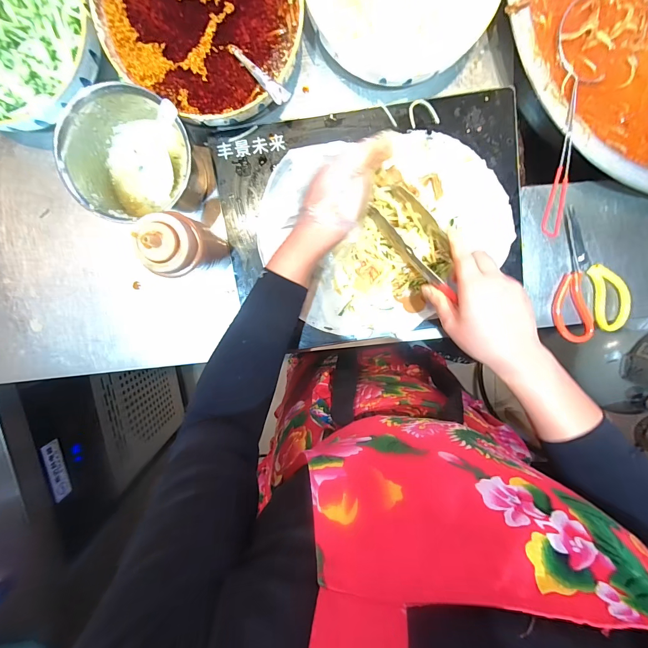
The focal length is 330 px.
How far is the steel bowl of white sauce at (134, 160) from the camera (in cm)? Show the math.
Endpoints: (53, 155), (211, 156)
Physical size ≈ 19.6 cm
Size in pixels = sqrt((211 - 53)^2 + (156 - 155)^2) = 158 px
Distance from the camera = focal length * physical size / size in pixels = 330 * 19.6 / 158 = 40.9 cm
